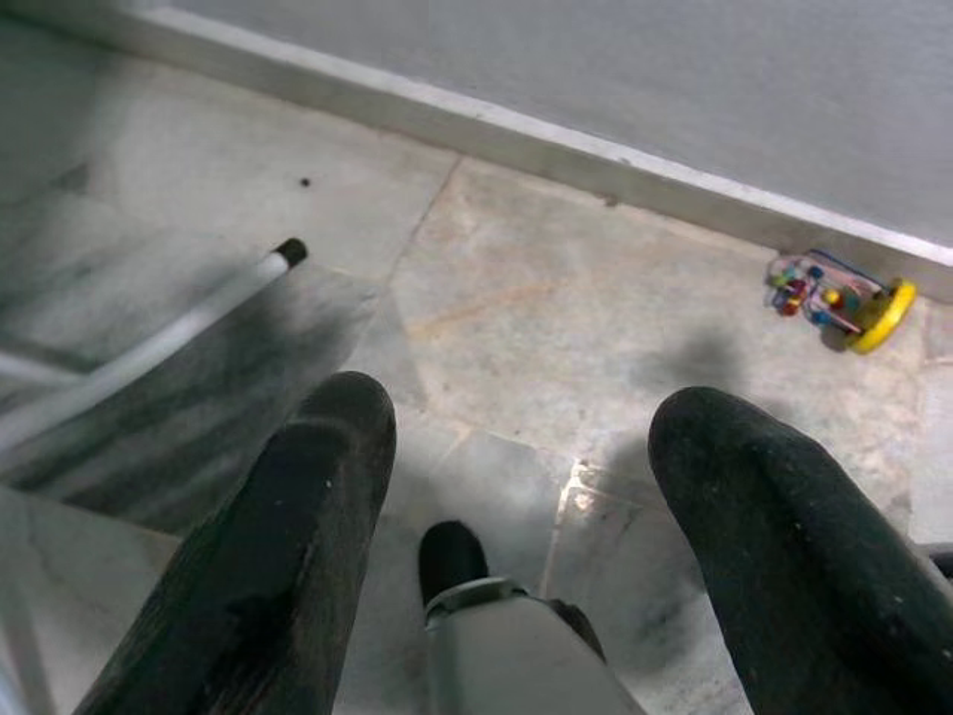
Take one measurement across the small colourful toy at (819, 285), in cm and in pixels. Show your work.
Real size ~ 14.0 cm
Opposite edges: (773, 262), (898, 324)
Size in the image = sqrt((898 - 773)**2 + (324 - 262)**2) = 140 px
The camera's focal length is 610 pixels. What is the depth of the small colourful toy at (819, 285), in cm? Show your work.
Distance from the camera = focal length * real size / size in the image = 610 * 14.0 / 140 = 61.0 cm
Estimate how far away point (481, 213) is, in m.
0.678
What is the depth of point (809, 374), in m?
0.663
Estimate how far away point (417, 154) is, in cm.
68.3
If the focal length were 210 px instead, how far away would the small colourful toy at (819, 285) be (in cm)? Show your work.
Distance from the camera = focal length * real size / size in the image = 210 * 14.0 / 140 = 21.0 cm
